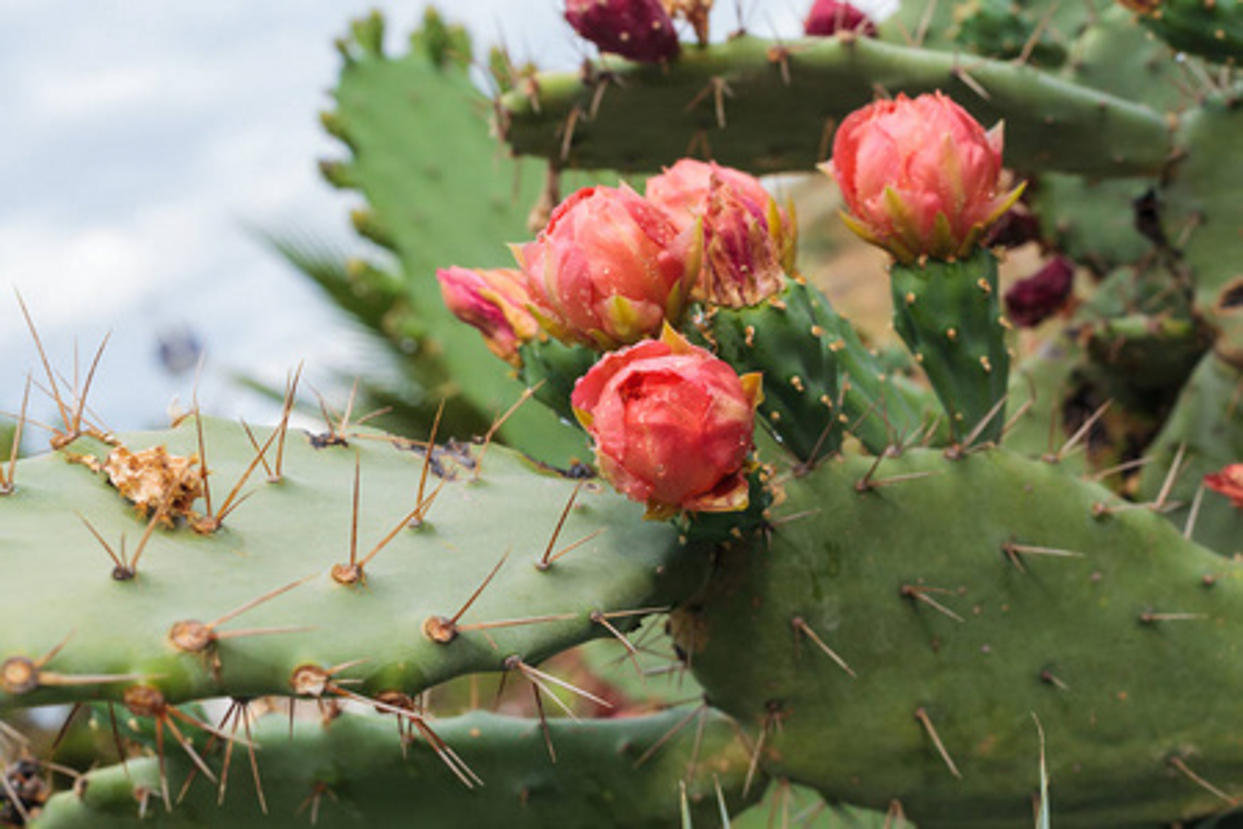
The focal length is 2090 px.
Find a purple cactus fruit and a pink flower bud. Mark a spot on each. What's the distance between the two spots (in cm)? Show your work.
Purple cactus fruit: pixel (1039, 294), depth ≈ 86.0 cm
Pink flower bud: pixel (921, 178), depth ≈ 55.7 cm
Gap in the image plane ≈ 9.3 cm
Depth gap = 86.0 − 55.7 = 30.3 cm
Straight-line distance = √(gap in the image plane² + depth gap²) = √(9.3² + 30.3²) = 31.7 cm
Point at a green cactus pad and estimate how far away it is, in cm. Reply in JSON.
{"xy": [810, 103], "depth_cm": 70.3}
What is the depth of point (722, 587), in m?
0.564
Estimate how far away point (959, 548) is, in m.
0.577
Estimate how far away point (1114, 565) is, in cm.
59.0
